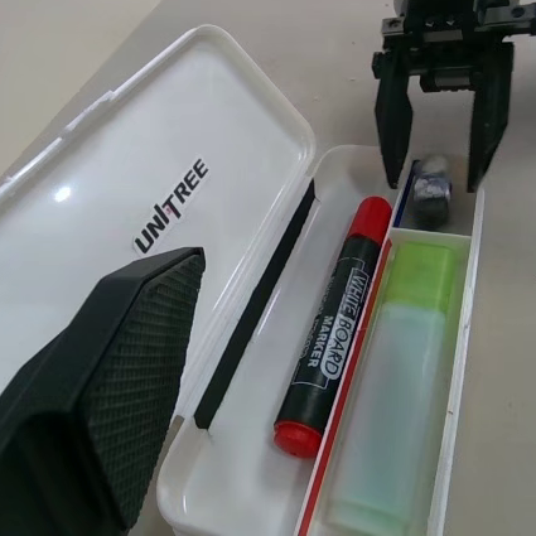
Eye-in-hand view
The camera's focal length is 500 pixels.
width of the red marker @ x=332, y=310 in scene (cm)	1.7
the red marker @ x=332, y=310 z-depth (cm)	19.7
